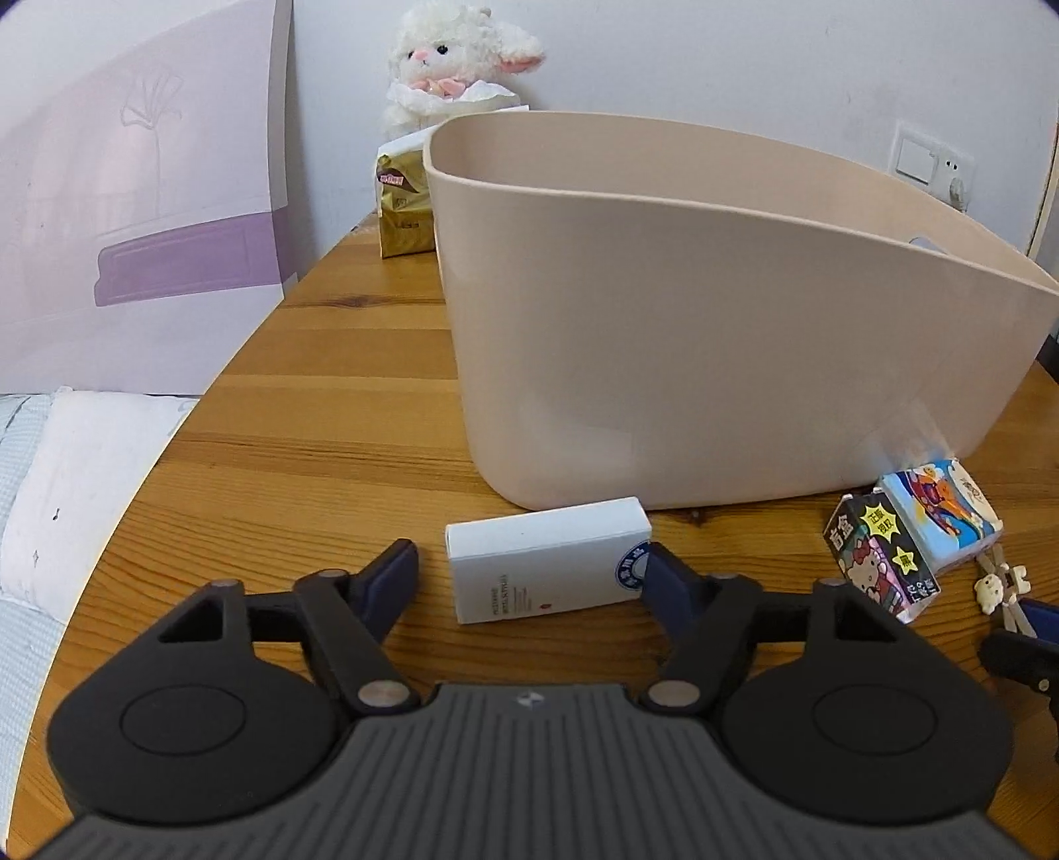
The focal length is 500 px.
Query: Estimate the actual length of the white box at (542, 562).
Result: 5.6 centimetres
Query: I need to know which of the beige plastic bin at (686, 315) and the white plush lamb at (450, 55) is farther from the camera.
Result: the white plush lamb
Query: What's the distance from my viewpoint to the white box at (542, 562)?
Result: 13.6 centimetres
